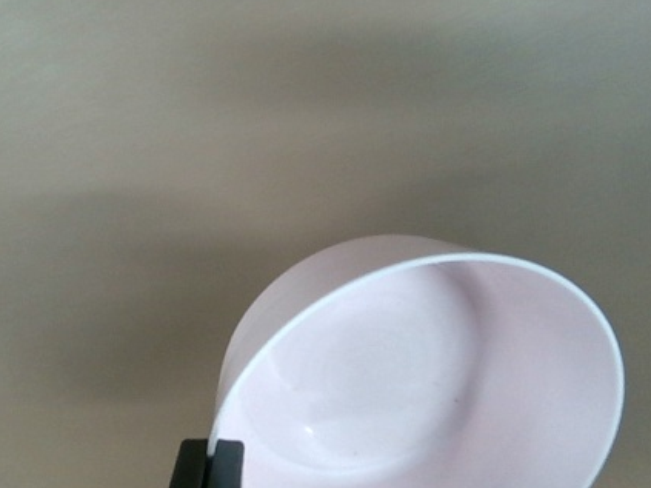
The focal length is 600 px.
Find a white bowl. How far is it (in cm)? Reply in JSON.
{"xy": [422, 390], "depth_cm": 20.9}
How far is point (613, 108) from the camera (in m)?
0.29
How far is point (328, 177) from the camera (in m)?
0.29
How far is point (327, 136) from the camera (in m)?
0.29
